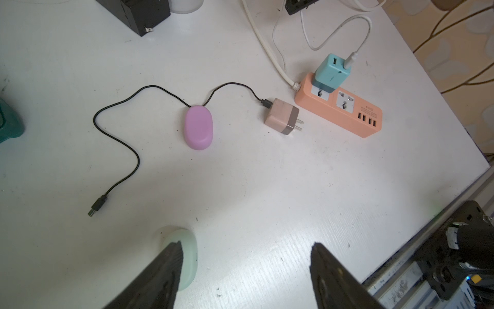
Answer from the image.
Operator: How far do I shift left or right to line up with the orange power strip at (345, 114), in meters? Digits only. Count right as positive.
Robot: 0.171
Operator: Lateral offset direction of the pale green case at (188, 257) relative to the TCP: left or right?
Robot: left
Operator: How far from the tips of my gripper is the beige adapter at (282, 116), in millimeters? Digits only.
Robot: 215
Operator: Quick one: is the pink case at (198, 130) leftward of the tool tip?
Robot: Yes.
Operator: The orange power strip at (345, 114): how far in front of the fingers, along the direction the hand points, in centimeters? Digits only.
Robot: 23.0
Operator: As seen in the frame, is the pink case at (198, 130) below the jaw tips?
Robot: No.
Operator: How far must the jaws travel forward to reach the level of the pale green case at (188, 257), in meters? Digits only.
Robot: 0.076
